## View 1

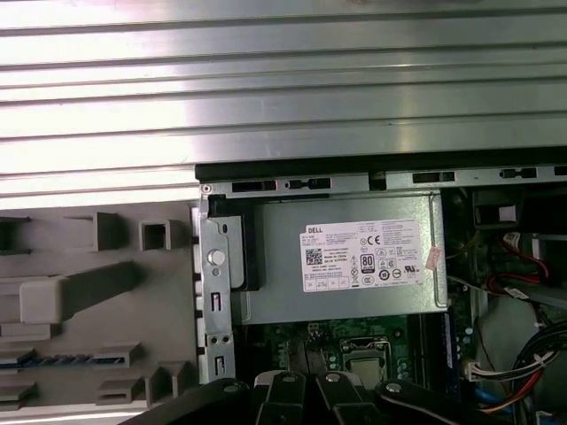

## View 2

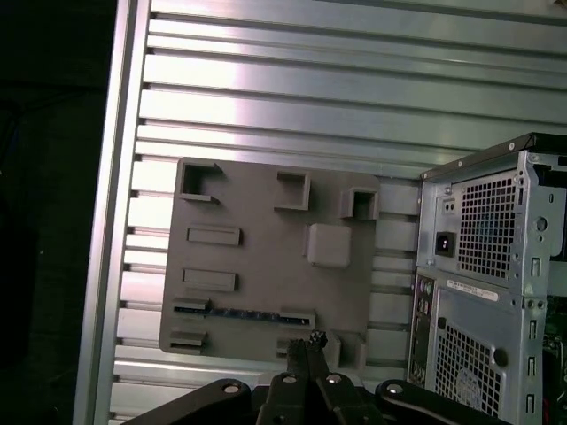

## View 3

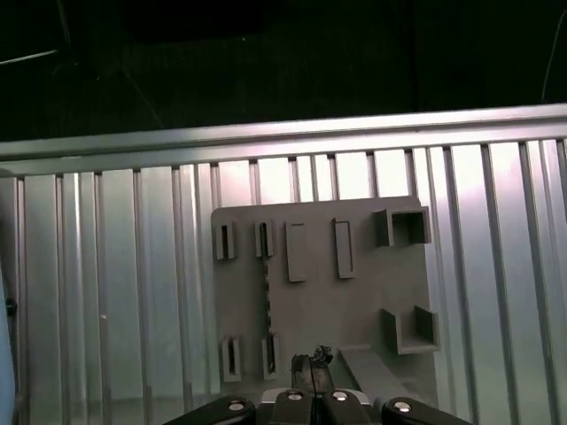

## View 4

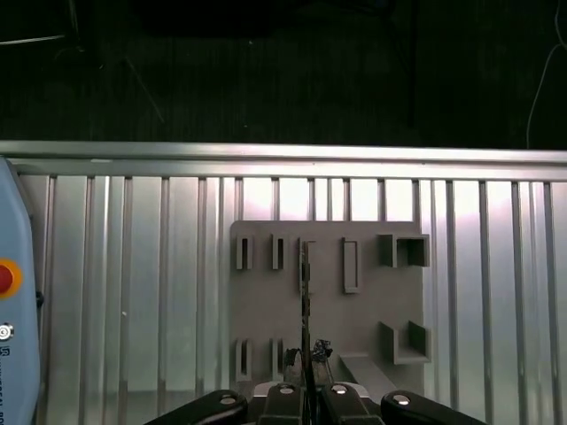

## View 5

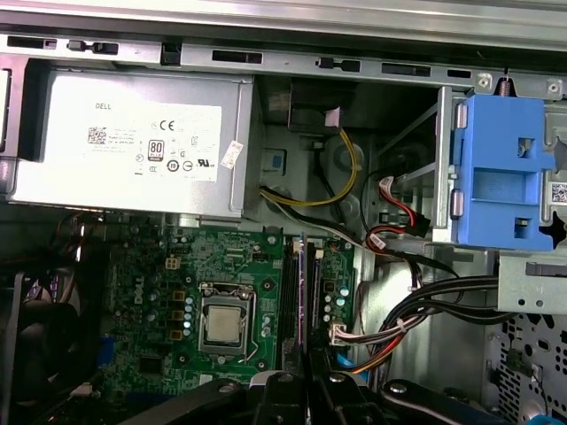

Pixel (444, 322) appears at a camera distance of 35 cm.
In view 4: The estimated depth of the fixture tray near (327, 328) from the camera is 37 cm.
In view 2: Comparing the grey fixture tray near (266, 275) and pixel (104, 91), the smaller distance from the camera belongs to the grey fixture tray near (266, 275).
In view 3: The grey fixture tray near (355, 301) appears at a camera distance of 34 cm.
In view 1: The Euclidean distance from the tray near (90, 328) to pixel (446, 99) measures 46 cm.
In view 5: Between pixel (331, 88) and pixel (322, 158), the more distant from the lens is pixel (322, 158).
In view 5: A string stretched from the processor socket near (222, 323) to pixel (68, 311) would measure 13 cm.
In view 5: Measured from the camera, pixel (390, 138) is 34 cm away.
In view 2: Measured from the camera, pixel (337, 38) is 39 cm away.
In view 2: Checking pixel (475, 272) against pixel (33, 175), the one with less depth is pixel (475, 272).
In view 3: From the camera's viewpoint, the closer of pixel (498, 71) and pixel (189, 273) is pixel (189, 273).
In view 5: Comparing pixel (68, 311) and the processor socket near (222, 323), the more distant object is the processor socket near (222, 323).
